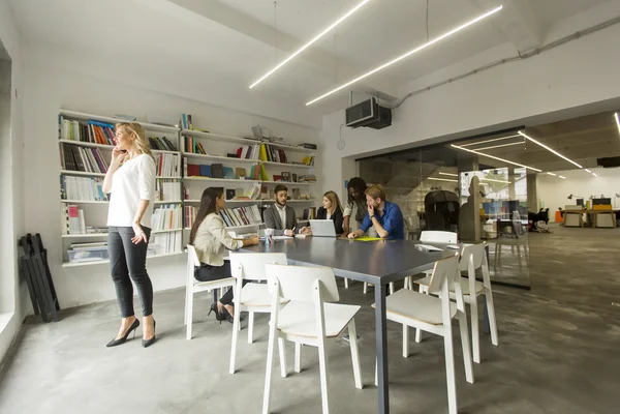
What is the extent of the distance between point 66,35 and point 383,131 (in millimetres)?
4471

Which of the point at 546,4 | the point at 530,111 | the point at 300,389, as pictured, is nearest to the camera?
the point at 300,389

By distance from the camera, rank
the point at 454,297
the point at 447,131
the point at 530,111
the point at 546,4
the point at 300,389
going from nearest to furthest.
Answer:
1. the point at 300,389
2. the point at 454,297
3. the point at 546,4
4. the point at 530,111
5. the point at 447,131

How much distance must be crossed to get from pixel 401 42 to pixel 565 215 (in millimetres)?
14906

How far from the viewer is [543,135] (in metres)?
5.98

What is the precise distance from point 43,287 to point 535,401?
419 centimetres

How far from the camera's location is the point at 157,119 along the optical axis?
388cm

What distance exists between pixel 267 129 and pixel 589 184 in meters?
18.1

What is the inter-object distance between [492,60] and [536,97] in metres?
0.79

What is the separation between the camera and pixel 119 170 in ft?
7.63

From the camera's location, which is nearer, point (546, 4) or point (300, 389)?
point (300, 389)

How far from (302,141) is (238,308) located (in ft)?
14.6

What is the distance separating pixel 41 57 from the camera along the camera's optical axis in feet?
10.4

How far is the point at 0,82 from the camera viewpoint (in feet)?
8.16

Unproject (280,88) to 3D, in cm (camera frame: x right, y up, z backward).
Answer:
(-49, 197, -459)

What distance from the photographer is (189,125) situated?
405cm

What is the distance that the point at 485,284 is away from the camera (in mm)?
2254

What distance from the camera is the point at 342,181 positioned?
18.6 feet

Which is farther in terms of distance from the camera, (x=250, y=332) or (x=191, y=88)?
(x=191, y=88)

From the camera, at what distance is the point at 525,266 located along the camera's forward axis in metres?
3.91

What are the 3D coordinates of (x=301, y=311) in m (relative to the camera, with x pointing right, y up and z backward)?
(-0.06, -0.66, -1.75)

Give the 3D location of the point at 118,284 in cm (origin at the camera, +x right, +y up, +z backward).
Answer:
(-162, -65, -233)

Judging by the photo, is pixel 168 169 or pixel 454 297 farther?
pixel 168 169
